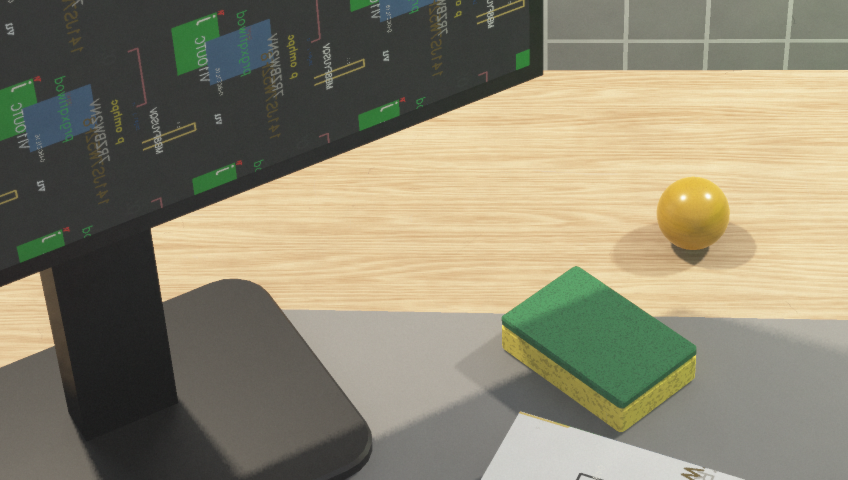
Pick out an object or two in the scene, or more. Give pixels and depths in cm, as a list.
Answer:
- ball (693, 213): 133.4 cm

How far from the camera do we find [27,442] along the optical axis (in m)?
1.255

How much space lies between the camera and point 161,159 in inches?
45.13

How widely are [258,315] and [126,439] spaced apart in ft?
0.376

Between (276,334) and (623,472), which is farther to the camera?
(276,334)

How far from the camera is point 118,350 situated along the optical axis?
1.225m

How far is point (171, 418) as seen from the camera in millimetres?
1264

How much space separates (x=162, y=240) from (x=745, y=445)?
0.375 m

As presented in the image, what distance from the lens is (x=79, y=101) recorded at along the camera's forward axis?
1.098 meters

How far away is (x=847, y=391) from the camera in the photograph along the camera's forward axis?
1274 millimetres

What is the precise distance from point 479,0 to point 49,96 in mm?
237

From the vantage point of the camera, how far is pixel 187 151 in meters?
1.152

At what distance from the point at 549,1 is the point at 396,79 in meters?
0.388

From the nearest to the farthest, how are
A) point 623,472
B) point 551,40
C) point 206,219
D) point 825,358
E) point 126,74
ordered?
point 126,74, point 623,472, point 825,358, point 206,219, point 551,40

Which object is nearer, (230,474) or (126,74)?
(126,74)

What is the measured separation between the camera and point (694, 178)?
4.424 ft

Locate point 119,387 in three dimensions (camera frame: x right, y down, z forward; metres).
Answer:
(-0.163, 0.079, 1.242)

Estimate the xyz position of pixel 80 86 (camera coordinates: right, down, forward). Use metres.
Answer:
(-0.162, -0.073, 1.093)
